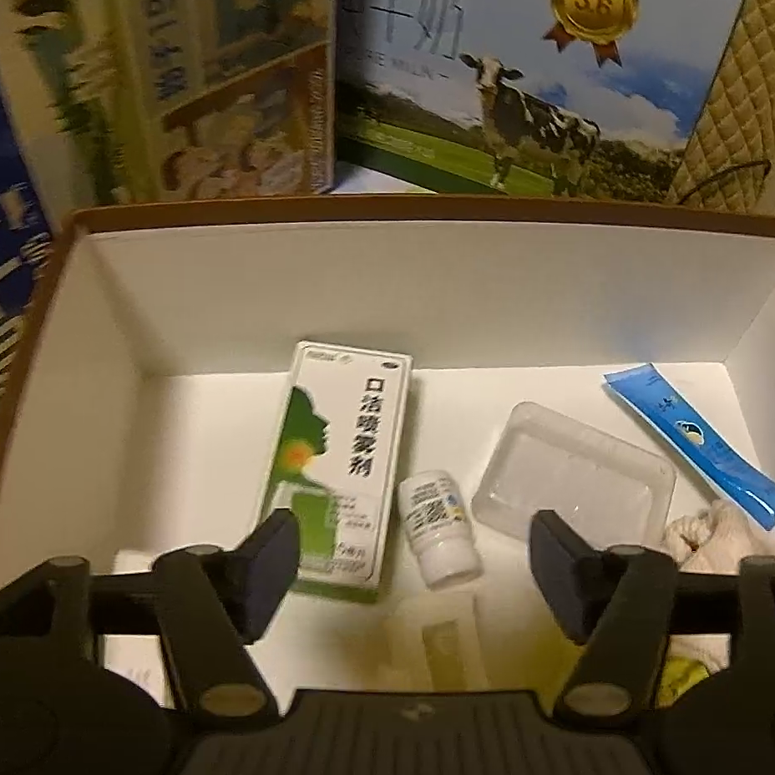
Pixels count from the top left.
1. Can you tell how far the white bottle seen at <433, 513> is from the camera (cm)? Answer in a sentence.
Seen from the camera, the white bottle seen at <433, 513> lies at a depth of 25.7 cm.
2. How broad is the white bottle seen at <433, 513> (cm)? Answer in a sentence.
The width of the white bottle seen at <433, 513> is 2.6 cm.
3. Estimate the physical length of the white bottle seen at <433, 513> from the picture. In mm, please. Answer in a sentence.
The overall length of the white bottle seen at <433, 513> works out to 49 mm.
